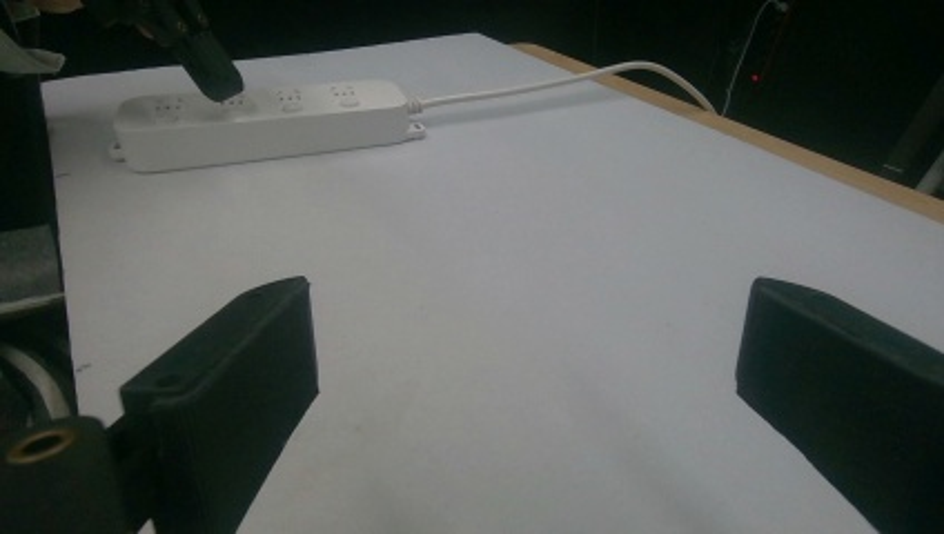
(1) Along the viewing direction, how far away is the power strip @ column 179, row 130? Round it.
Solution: 13in
